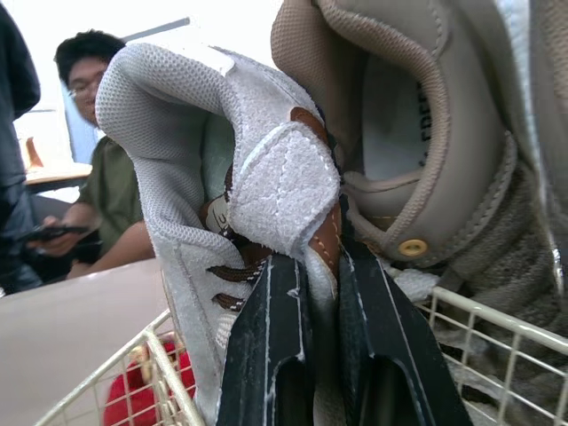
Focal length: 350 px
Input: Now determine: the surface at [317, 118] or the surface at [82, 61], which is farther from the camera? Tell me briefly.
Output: The surface at [82, 61].
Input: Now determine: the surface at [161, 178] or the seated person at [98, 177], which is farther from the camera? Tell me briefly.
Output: The seated person at [98, 177].
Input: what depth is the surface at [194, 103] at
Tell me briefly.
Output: 0.093 m.
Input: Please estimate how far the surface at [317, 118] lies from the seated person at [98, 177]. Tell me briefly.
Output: Somewhere around 1.024 m.
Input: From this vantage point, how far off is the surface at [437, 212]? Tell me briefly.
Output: Approximately 0.098 m.
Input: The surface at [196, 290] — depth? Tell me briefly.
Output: The surface at [196, 290] sits about 0.105 m away.
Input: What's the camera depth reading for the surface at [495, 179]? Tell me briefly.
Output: Maybe 0.098 m.
